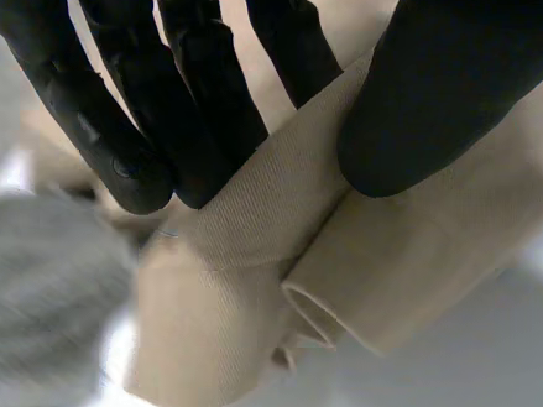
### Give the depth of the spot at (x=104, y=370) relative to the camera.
21.7 cm.

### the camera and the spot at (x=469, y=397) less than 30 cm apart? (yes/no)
Yes.

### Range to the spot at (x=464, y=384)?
15.8 cm.

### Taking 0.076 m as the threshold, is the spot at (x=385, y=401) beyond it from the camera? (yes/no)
Yes.

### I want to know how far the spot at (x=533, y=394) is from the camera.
14.9 cm.

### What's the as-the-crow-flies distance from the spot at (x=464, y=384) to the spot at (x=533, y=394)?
2.0 cm.

